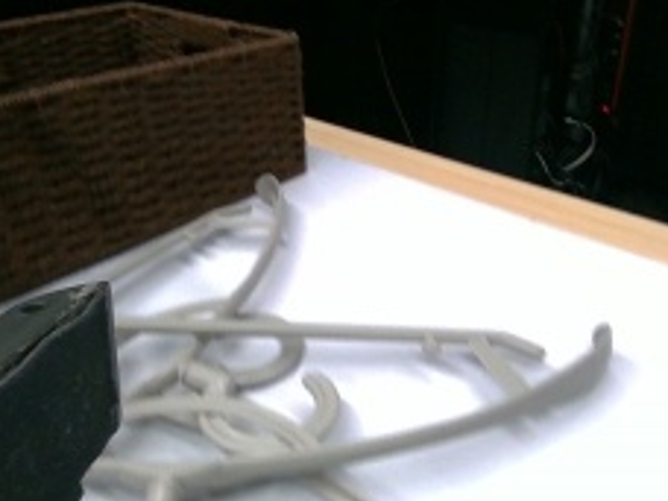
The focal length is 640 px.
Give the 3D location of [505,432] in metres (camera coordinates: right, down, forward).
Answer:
(0.083, 0.087, 0.302)

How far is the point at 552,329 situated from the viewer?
0.366m

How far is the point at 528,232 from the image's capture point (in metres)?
0.462

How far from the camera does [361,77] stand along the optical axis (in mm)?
1442

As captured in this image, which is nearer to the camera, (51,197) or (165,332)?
(165,332)

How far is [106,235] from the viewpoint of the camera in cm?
45.1

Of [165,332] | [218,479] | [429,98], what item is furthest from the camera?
[429,98]

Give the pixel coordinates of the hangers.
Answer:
(329, 344)

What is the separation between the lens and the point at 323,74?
137.0 cm

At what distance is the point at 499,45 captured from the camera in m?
1.433

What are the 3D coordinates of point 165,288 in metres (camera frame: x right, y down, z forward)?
(-0.111, 0.025, 0.427)

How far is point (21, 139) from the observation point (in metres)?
0.389

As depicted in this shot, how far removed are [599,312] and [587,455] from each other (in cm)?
11.7

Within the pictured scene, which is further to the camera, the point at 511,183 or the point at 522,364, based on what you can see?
the point at 511,183

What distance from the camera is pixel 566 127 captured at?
1692 millimetres

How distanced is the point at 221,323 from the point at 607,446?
8.25 inches

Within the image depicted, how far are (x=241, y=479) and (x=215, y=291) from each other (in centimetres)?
16.6

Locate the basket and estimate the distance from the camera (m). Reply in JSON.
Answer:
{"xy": [36, 168], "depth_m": 0.402}

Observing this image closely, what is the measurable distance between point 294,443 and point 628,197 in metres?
1.581
